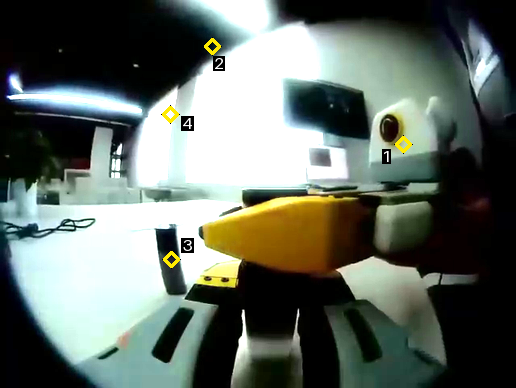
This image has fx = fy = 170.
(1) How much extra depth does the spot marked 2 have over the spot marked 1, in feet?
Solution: The spot marked 2 sits 6.6 feet further back.
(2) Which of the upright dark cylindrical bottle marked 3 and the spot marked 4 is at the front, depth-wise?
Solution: The upright dark cylindrical bottle marked 3, I think.
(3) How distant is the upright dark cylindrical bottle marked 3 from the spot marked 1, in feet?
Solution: 0.8 feet or so.
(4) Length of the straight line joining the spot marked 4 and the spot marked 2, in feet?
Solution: Close to 4.8 feet.
